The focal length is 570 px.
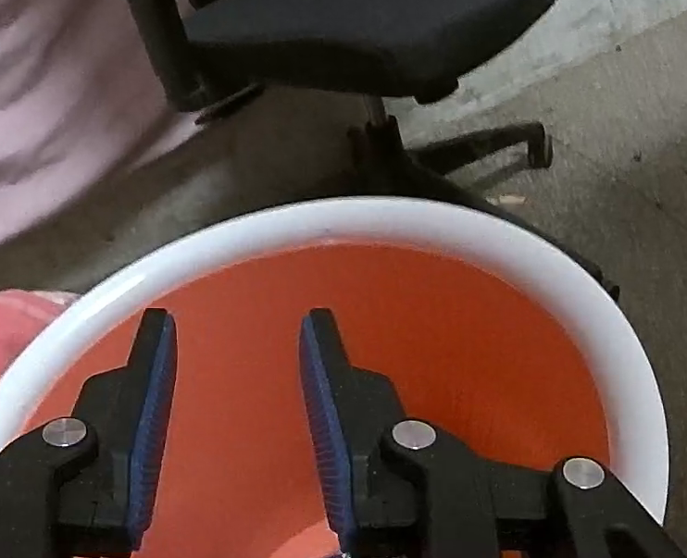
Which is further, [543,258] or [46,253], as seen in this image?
[46,253]

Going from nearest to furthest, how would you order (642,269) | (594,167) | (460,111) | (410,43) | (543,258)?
(543,258)
(410,43)
(642,269)
(594,167)
(460,111)

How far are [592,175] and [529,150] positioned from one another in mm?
135

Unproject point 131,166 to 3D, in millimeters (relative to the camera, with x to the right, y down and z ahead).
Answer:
(-375, -197, 947)

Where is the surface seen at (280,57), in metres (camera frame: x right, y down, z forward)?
(-0.051, -0.188, 0.456)

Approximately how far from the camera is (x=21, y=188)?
884 mm

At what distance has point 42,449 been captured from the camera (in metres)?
0.071

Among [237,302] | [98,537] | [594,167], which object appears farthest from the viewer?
[594,167]

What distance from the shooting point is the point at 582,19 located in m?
1.210

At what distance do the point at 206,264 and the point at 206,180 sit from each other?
2.784 ft

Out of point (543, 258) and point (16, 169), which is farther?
point (16, 169)

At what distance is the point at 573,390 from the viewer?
0.671 ft

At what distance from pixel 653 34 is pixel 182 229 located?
4.319ft

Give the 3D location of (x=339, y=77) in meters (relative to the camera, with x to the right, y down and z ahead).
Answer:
(0.000, -0.159, 0.433)

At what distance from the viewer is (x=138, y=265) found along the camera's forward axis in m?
0.290

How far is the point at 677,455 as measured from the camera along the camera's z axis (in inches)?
23.26

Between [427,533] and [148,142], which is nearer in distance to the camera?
[427,533]

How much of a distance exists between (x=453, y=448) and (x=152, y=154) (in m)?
0.972

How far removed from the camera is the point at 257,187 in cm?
114.6

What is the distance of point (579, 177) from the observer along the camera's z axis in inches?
39.06

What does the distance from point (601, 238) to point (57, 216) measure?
99.8 cm

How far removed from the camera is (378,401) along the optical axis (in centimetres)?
9.4
